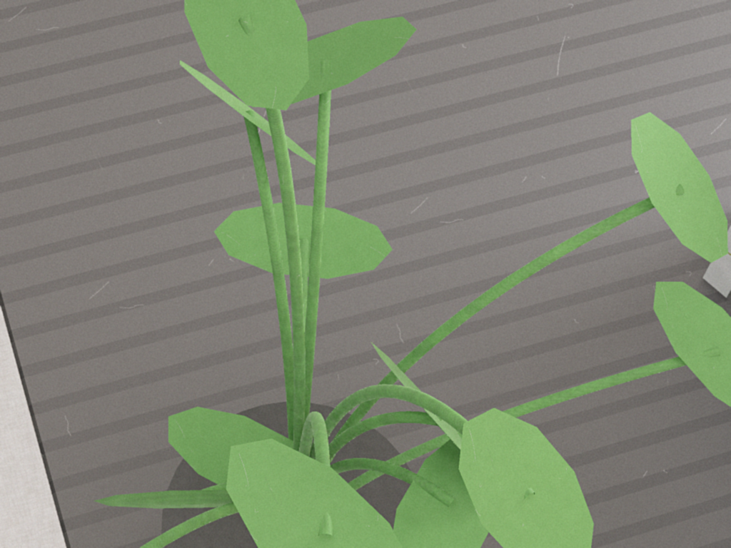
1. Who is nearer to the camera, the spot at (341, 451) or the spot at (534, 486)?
the spot at (534, 486)
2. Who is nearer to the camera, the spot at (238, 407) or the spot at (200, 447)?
the spot at (200, 447)
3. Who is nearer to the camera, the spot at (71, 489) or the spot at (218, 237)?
the spot at (218, 237)
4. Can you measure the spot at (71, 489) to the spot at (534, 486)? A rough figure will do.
41 cm
